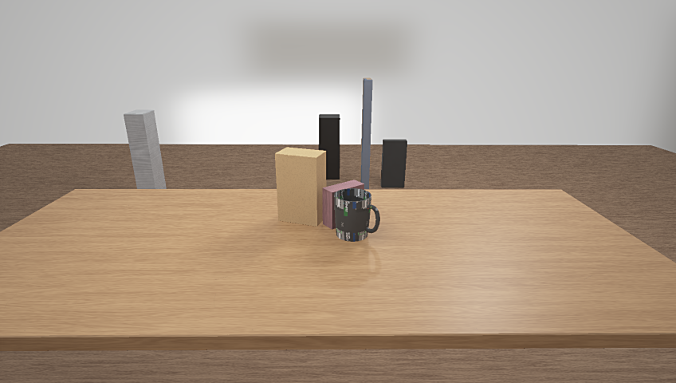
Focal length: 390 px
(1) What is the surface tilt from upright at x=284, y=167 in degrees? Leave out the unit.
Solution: 0
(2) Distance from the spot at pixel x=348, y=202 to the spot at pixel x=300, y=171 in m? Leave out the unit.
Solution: 0.150
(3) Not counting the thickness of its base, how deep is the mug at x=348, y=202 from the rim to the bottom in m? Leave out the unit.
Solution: 0.096
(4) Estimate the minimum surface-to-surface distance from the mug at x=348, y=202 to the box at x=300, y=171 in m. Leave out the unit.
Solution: 0.050
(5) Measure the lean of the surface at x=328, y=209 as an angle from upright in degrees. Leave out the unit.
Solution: 0
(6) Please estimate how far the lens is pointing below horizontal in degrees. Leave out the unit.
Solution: 21
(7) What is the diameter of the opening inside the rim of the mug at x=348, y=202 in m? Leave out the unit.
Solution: 0.080
